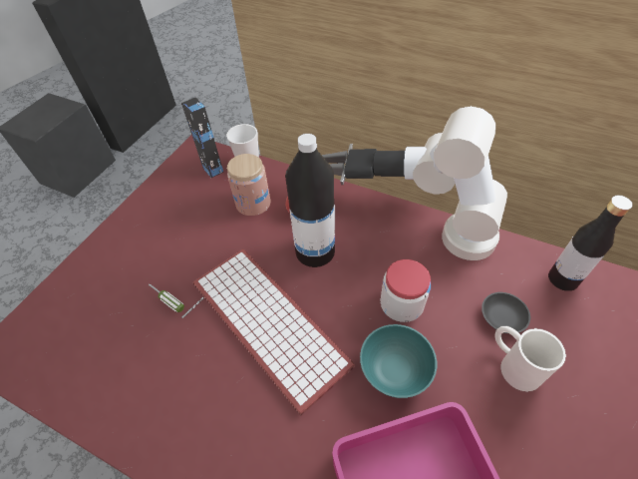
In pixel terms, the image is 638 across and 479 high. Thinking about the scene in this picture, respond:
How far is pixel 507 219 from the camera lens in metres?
1.349

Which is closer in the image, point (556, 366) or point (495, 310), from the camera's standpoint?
point (556, 366)

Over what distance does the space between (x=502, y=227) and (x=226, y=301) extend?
3.133 feet

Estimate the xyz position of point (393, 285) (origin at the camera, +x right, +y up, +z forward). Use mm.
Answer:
(135, -84, 772)

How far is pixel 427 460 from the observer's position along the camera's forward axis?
68.2cm

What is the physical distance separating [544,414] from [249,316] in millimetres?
550

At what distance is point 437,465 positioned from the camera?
67.7cm

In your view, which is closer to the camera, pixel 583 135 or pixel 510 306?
pixel 510 306

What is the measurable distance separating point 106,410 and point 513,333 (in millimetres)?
721

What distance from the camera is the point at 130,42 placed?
196.1 centimetres

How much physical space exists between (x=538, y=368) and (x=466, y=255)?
0.292m

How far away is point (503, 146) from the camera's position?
1.168 metres

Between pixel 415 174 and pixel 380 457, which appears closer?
pixel 380 457

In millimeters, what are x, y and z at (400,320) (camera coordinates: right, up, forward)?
(158, -158, 828)

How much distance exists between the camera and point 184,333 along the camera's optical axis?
83.8cm

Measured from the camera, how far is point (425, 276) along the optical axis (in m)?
0.781

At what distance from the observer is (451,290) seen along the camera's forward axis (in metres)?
0.875
